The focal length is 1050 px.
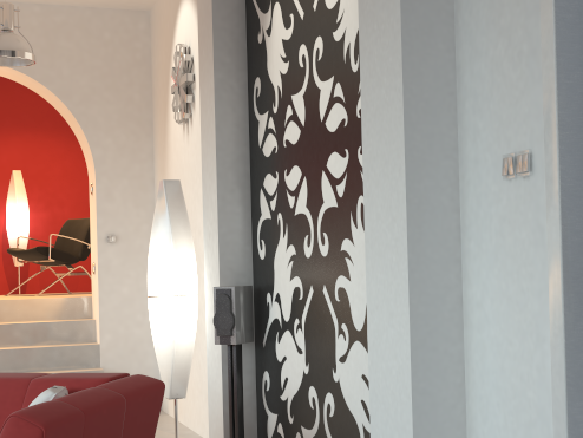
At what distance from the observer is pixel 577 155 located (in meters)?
2.91

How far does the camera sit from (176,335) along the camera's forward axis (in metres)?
6.56

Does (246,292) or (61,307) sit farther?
(61,307)

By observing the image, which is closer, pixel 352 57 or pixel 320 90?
pixel 352 57

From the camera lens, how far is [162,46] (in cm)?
893

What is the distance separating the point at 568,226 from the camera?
289 centimetres

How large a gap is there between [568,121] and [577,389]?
0.76 meters

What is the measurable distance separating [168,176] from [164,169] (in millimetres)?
169

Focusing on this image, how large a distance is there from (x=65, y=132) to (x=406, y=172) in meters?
9.19

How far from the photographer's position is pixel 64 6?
365 inches

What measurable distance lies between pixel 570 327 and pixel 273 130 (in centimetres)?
311

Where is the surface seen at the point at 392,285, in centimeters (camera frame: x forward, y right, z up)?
(361, 35, -23)

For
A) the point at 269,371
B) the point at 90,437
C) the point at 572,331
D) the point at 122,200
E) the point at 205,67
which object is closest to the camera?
the point at 572,331

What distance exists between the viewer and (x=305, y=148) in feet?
17.1

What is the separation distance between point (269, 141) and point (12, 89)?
695cm

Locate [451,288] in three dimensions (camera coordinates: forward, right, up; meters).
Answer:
(3.51, 0.54, -0.24)

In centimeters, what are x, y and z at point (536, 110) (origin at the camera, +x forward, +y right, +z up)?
(304, 72, 32)

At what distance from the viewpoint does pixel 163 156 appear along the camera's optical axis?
8961mm

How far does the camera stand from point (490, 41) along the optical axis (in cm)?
332

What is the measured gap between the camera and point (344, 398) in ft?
15.4

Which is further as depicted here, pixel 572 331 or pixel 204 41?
pixel 204 41

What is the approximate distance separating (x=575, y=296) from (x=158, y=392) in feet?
8.20

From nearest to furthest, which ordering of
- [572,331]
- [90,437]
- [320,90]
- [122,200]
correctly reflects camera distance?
[572,331]
[90,437]
[320,90]
[122,200]
